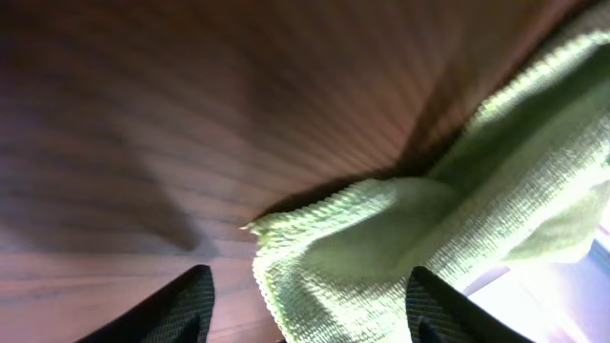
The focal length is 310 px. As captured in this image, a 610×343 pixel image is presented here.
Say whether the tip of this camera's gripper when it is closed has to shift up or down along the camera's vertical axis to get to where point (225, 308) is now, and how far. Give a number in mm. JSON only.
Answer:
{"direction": "down", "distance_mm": 36}

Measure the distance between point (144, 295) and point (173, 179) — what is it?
0.196ft

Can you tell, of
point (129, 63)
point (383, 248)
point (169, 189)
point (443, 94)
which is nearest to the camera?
point (129, 63)

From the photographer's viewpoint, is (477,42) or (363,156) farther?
(363,156)

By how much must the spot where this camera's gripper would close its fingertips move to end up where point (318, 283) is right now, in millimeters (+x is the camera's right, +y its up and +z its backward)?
(5, -5, -12)

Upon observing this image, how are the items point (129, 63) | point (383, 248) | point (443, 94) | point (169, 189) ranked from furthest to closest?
point (383, 248), point (443, 94), point (169, 189), point (129, 63)

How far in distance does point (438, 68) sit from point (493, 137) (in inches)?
2.40

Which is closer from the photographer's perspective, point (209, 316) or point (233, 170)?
point (233, 170)

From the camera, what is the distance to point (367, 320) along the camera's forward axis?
105 mm

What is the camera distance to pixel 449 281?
0.10m

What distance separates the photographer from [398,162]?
117 mm

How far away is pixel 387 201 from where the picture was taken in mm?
114

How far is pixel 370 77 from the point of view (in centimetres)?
6.9

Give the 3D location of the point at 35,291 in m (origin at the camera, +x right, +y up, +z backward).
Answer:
(-0.063, -0.028, -0.071)

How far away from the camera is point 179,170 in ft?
0.21

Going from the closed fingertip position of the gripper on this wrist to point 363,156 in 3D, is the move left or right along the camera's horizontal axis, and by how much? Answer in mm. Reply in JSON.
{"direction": "right", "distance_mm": 19}

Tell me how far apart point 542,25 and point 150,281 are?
14.0 cm

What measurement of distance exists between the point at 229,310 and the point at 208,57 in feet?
0.50

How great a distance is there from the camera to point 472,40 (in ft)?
0.25

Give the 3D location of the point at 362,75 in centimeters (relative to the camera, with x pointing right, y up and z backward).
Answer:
(1.2, 2.1, -6.8)

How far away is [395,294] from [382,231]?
0.02 metres

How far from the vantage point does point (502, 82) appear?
0.347ft

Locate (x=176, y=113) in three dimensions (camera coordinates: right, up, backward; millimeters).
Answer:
(-22, 10, -52)

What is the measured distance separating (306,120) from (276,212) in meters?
0.04

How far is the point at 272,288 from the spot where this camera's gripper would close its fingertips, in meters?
0.02

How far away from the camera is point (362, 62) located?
0.06 meters

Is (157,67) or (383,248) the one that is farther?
(383,248)
